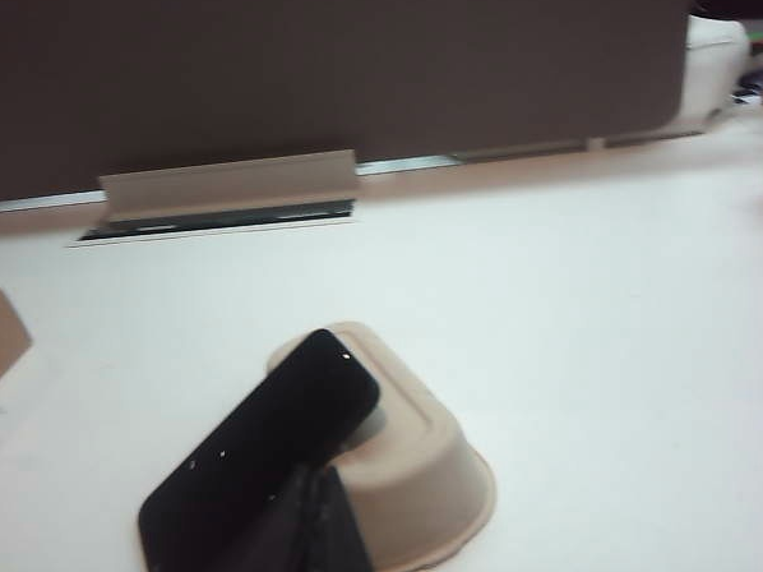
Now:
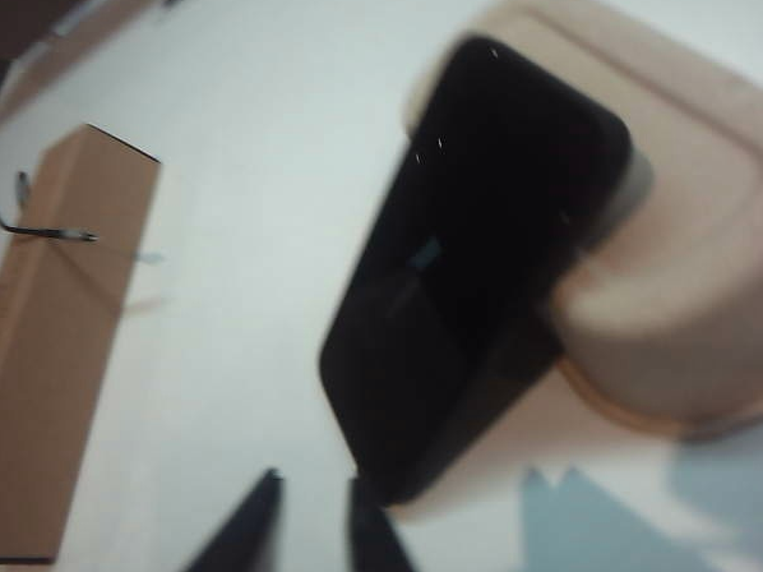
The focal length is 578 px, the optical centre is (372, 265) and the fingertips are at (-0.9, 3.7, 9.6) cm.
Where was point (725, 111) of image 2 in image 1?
[420, 401]
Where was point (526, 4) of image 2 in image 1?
[347, 330]
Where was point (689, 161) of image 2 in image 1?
[402, 418]
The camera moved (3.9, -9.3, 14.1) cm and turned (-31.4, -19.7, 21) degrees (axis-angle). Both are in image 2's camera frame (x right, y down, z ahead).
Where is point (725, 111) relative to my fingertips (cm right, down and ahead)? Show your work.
Match in image 1: (420, 401)
Lens distortion: small
Without the rotation = (420, 401) rotated by (31.4, 19.7, -21) degrees = (631, 4)
Disparity in y = 4 - 111 = -107 px
Pixels from centre = 4 - 265 = -261 px
Depth = (focal length * move down - pixels from centre * move ahead) / disparity = (578 * (-9.3) - (-261) * 14.1) / (-107) = (-5375.4 - (-3680.1)) / (-107) = -1695.3 / (-107) = 15.8 cm
Right of the camera = (x - centre x) * depth / focal length = (725 - 372) * 15.8 / 578 = 9.6 cm
Down from the camera = (y - centre y) * depth / focal length = (111 - 265) * 15.8 / 578 = -4.2 cm
From the fingertips = (right, down, depth) - fingertips = (9.6, -4.2, 15.8) - (-0.9, 3.7, 9.6) = (10.5, -7.9, 6.2) cm
If I closed now, would that point be between the fingertips? no
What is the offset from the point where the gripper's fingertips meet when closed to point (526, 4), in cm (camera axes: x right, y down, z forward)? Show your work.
Match in image 1: (347, 330)
Lens distortion: too large to triangulate
Depth: about 22.5 cm
Right of the camera = (x - centre x) * depth / focal length = (526 - 372) * 22.5 / 578 = 6.0 cm
Down from the camera = (y - centre y) * depth / focal length = (4 - 265) * 22.5 / 578 = -10.2 cm
From the fingertips = (right, down, depth) - fingertips = (6.0, -10.2, 22.5) - (-0.9, 3.7, 9.6) = (6.9, -13.9, 12.9) cm
If I closed now, would that point be between the fingertips? no
